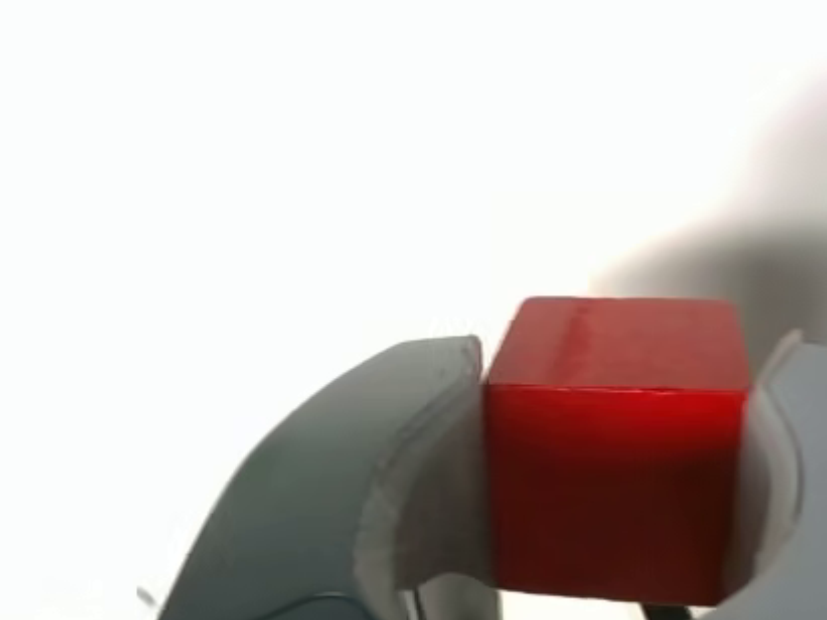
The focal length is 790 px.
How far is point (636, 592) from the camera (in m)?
0.12
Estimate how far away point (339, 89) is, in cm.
25.0
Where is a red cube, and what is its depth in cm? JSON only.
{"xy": [614, 397], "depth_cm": 11.0}
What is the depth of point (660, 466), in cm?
11.3
